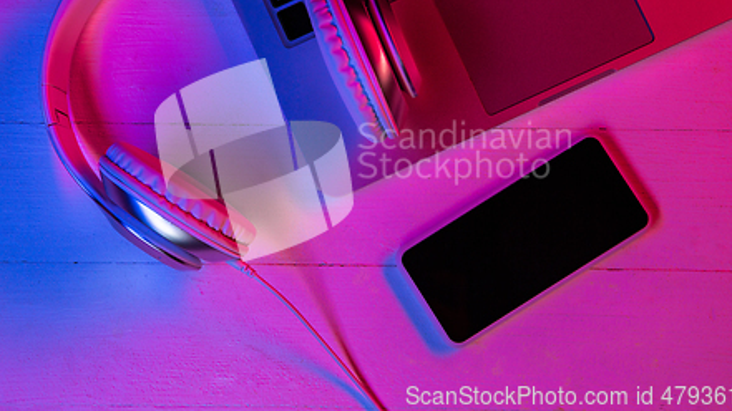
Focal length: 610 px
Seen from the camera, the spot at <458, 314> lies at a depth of 37.5cm.
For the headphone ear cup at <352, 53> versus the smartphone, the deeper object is the smartphone.
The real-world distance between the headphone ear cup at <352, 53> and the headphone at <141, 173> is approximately 11.8cm.
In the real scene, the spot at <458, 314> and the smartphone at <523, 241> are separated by 6.0cm, point to point.
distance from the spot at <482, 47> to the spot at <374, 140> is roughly 8.4cm
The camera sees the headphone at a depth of 30.0cm.
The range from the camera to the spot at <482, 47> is 35.9cm.
